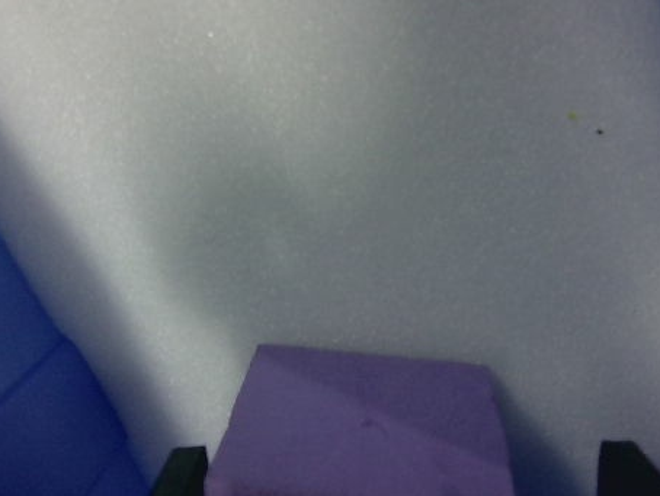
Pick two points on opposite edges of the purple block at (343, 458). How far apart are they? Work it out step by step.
Physical size ≈ 5.7 cm
Edges: (215, 458), (508, 458)
Apparent size = 508 - 215 = 293 px
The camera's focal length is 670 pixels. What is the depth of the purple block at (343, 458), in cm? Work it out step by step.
Distance from the camera = focal length * physical size / apparent size = 670 * 5.7 / 293 = 13.0 cm
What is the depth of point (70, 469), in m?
0.16
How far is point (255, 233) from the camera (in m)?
0.17
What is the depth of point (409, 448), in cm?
13.5
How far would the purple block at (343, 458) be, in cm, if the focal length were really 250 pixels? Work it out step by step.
Distance from the camera = focal length * physical size / apparent size = 250 * 5.7 / 293 = 4.9 cm
